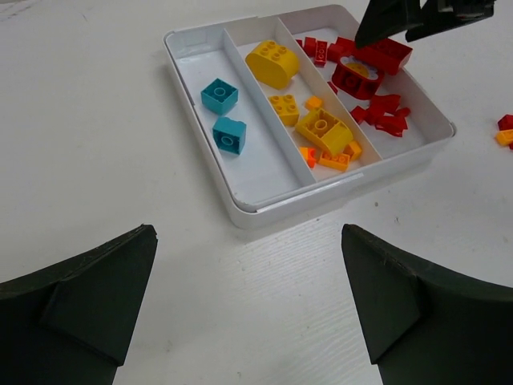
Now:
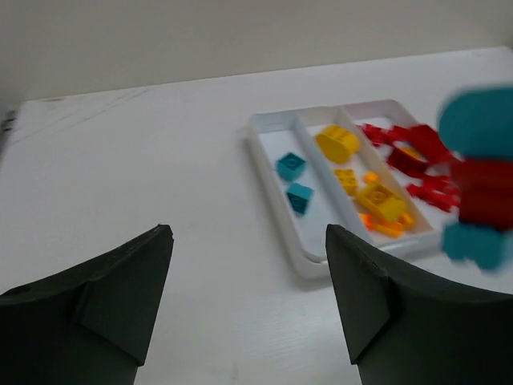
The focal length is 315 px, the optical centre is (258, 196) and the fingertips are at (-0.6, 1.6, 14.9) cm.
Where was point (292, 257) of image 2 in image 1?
[226, 206]
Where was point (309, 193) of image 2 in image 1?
[242, 129]
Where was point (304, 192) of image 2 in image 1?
[236, 127]
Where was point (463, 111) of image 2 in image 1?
out of view
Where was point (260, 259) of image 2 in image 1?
[189, 213]
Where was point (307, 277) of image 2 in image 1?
[244, 228]
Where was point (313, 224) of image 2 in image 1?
[249, 165]
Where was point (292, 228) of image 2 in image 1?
[221, 174]
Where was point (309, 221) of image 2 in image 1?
[242, 162]
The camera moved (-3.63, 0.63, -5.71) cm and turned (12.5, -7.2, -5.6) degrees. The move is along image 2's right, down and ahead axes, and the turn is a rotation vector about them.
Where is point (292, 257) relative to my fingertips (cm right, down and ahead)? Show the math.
Match in image 1: (226, 206)
Lens distortion: small
Without the rotation = (226, 206) rotated by (-12.5, 7.2, 5.6) degrees = (261, 275)
Parallax in x = 261 - 292 = -31 px
Pixels from centre = 261 - 258 = 3 px
Depth = (focal length * move right - pixels from centre * move ahead) / parallax = (315 * (-3.63) - 3 * (-5.71)) / (-31) = (-1143.45 - (-17.13)) / (-31) = -1126.32 / (-31) = 36.3 cm
Right of the camera = (x - centre x) * depth / focal length = (292 - 258) * 36.3 / 315 = 3.9 cm
Down from the camera = (y - centre y) * depth / focal length = (257 - 196) * 36.3 / 315 = 7.0 cm
From the fingertips = (right, down, depth) - fingertips = (3.9, 7.0, 36.3) - (-0.6, 1.6, 14.9) = (4.5, 5.4, 21.4) cm
If I closed now, would that point be between the fingertips? no
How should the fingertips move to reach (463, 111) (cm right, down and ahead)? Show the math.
Match in image 1: out of view, so can't triangulate
Estimated depth ≈ 17.4 cm
Right of the camera ≈ 11.5 cm
Down from the camera ≈ -4.8 cm
From the fingertips = (right, down, depth) - fingertips = (11.5, -4.8, 17.4) - (-0.6, 1.6, 14.9) = (12.1, -6.4, 2.5) cm
If I closed now, would that point be between the fingertips? no
